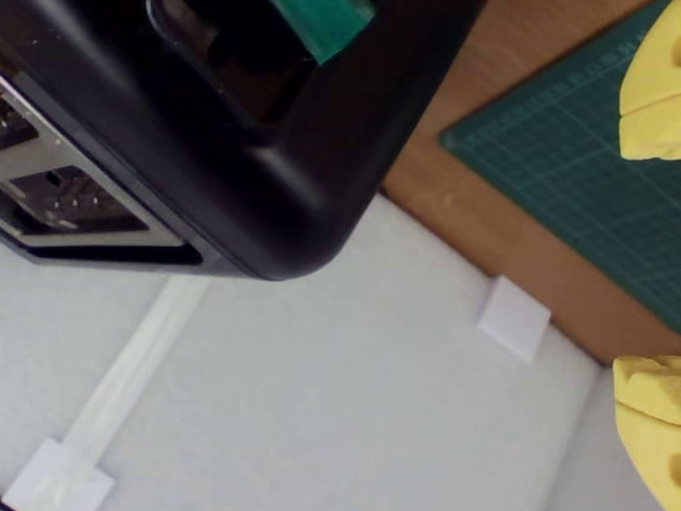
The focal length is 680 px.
The estimated distance from the toaster at [195, 135] to the spot at [422, 184] is 49.1 cm.
The range from the camera to the toaster at [195, 135] is 27.3 cm.
Of the two, the spot at [423, 90] and the spot at [429, 480], the farther is the spot at [429, 480].
The distance from the camera to the spot at [492, 272] is 82.0 cm.
Between the spot at [2, 430] and the spot at [149, 132], the object deeper in the scene is the spot at [2, 430].
